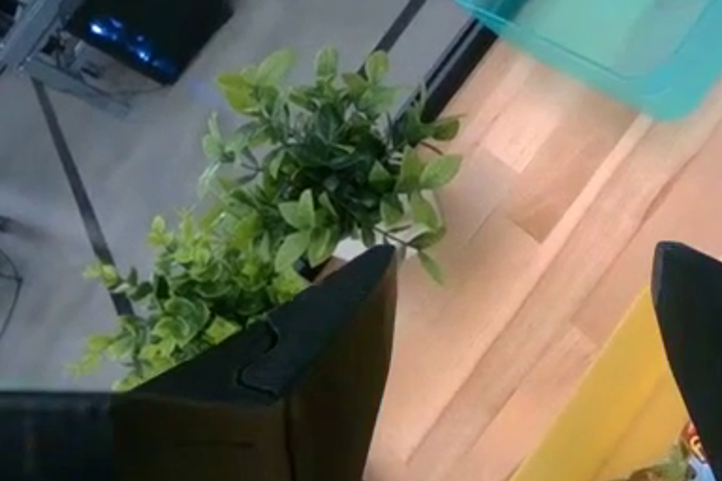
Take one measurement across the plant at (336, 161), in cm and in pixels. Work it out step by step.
Real size ≈ 14.6 cm
Endpoints: (207, 156), (456, 167)
Size in pixels = √((456 − 207)² + (167 − 156)²) = 249 px
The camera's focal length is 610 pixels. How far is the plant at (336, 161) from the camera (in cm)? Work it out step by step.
Depth = focal length × real size / size in pixels = 610 × 14.6 / 249 = 35.8 cm
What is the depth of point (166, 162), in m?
2.587
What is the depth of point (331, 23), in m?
2.331
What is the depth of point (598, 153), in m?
0.394
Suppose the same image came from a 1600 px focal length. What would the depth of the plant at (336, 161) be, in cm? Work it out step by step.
Depth = focal length × real size / size in pixels = 1600 × 14.6 / 249 = 93.8 cm
